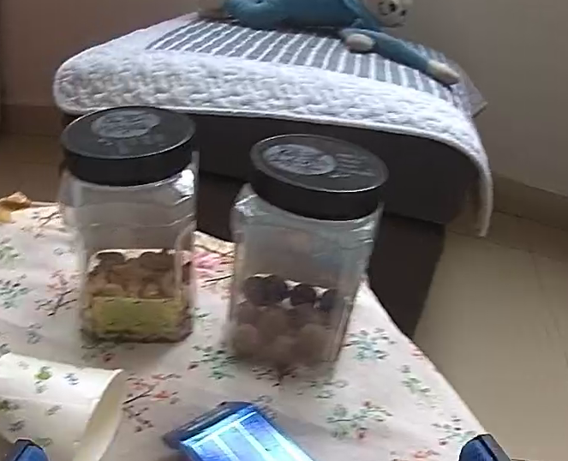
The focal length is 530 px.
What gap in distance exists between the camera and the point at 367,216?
1.107ft

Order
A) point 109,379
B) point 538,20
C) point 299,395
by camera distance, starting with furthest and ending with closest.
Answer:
point 538,20 > point 299,395 > point 109,379

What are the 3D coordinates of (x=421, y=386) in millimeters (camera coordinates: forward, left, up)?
(416, -115, -126)

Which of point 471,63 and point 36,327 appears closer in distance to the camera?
point 36,327

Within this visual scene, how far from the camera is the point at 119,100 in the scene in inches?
25.12

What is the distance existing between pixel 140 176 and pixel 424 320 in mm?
668

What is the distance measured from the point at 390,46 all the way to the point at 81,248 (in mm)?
598

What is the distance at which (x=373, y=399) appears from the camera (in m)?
0.380

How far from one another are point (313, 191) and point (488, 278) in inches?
31.65

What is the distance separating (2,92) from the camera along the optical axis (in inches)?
50.98

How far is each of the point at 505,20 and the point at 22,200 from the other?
102.5 cm

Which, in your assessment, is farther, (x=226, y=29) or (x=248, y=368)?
(x=226, y=29)

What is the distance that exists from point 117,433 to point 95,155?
18.5cm

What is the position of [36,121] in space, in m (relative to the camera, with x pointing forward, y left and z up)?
(1.307, 0.662, 0.314)

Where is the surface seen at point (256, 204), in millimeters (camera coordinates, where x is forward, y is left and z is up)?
(339, 17, 17)

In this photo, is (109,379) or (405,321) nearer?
(109,379)

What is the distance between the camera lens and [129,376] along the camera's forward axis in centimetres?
36.8

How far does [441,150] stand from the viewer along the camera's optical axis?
0.580 meters

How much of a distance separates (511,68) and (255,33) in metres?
0.628

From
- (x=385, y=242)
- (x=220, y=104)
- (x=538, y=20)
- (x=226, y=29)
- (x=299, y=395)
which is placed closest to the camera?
(x=299, y=395)

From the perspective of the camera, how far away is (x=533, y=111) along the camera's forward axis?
113.7 cm

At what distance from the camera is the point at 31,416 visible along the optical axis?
0.912 feet

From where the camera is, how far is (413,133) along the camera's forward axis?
576mm
